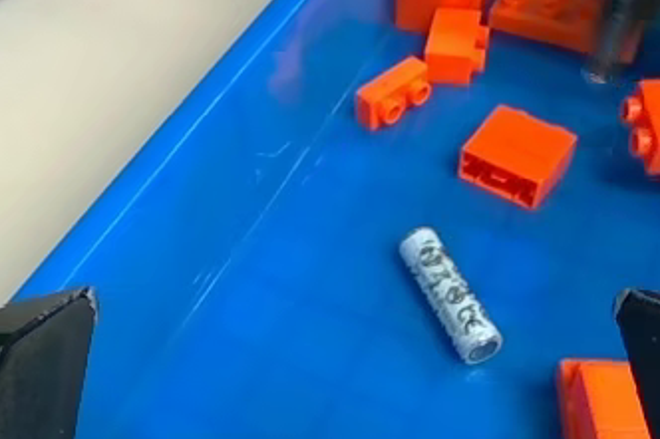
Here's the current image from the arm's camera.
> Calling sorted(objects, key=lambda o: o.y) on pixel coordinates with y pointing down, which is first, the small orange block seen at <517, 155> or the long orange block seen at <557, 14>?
The long orange block.
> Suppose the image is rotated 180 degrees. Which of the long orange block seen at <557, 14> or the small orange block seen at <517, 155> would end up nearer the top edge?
The small orange block.
